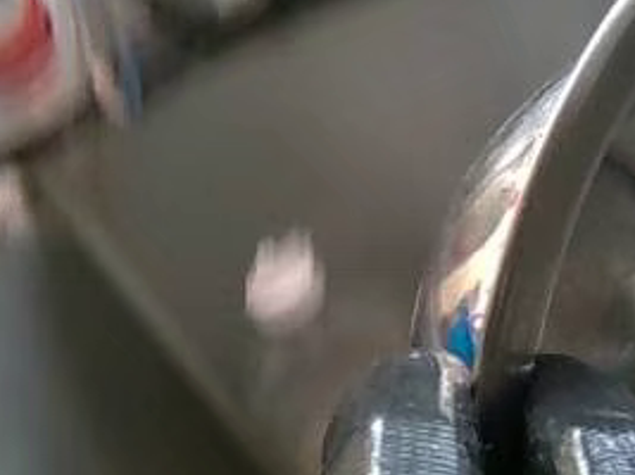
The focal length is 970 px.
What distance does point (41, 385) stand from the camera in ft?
1.084

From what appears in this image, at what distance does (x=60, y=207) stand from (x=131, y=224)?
2.7 cm

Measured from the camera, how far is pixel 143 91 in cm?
36.5

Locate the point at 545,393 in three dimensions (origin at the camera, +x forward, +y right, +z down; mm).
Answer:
(80, 20, 13)

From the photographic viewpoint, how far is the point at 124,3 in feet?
1.219

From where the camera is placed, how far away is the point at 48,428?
323 mm

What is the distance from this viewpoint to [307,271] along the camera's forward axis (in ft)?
1.136

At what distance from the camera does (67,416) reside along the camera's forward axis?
336 millimetres

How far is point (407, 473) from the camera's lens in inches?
2.66

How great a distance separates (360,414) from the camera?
0.256ft

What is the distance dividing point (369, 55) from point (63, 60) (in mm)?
113

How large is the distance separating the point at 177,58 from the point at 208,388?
0.144 metres

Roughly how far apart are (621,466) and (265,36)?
0.303 metres

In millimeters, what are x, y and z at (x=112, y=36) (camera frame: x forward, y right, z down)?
(368, -74, -73)

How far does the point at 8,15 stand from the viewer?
1.183ft

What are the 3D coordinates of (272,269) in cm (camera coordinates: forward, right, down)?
(35.2, -1.6, 1.2)

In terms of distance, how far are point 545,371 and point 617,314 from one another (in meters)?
0.076
